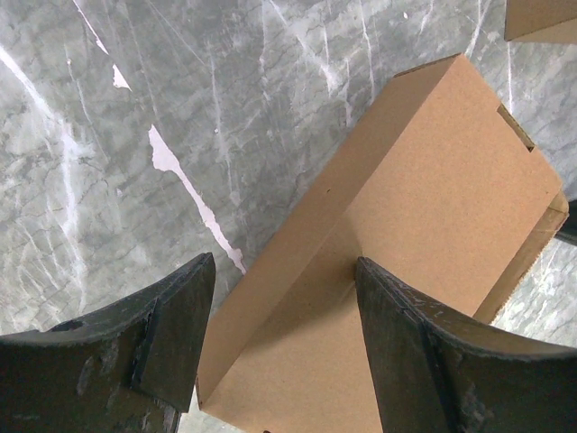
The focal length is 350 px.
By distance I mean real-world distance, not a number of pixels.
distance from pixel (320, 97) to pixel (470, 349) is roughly 5.9 inches
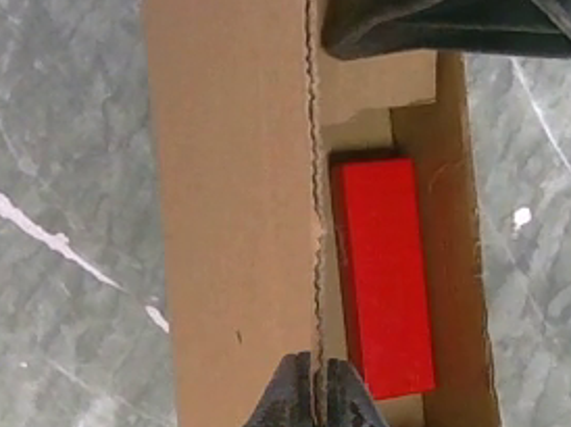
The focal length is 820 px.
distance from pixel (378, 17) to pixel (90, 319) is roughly 6.1 inches
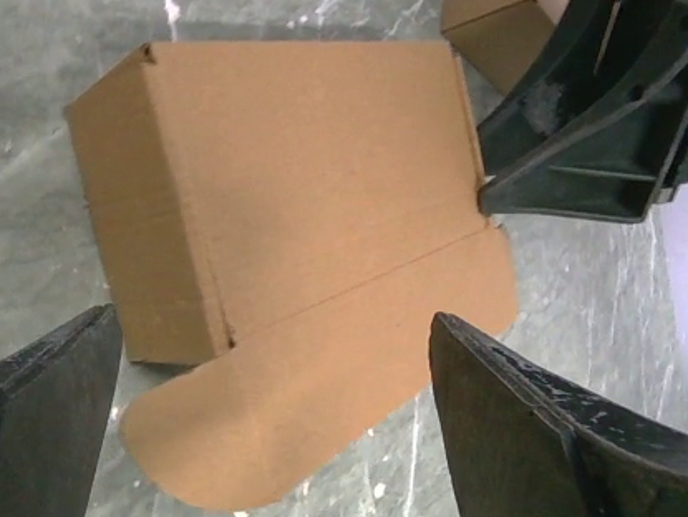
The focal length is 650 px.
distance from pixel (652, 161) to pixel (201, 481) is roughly 9.9 inches
